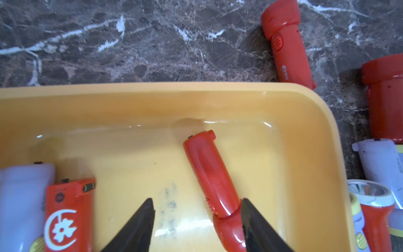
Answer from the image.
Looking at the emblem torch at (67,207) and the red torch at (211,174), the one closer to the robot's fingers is the red torch.
